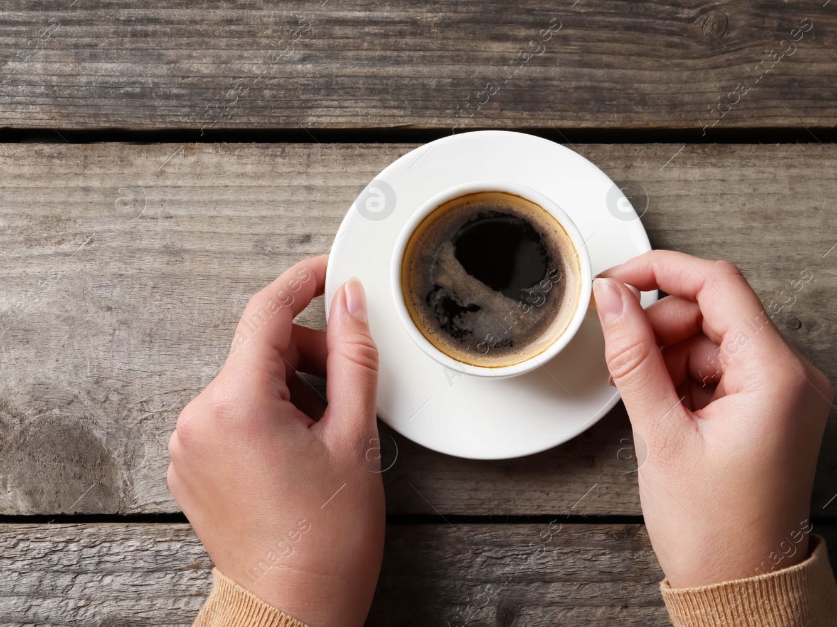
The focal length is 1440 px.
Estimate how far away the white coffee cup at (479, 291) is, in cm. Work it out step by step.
Opposite edges: (390, 280), (592, 280)
Physical span ≈ 8.7 cm
Apparent span = 592 - 390 = 202 px
Distance from the camera = focal length * physical span / apparent span = 1440 * 8.7 / 202 = 62.0 cm
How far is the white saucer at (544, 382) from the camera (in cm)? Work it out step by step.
Opposite edges: (488, 130), (488, 460)
Physical span ≈ 14.7 cm
Apparent span = 460 - 130 = 330 px
Distance from the camera = focal length * physical span / apparent span = 1440 * 14.7 / 330 = 64.1 cm
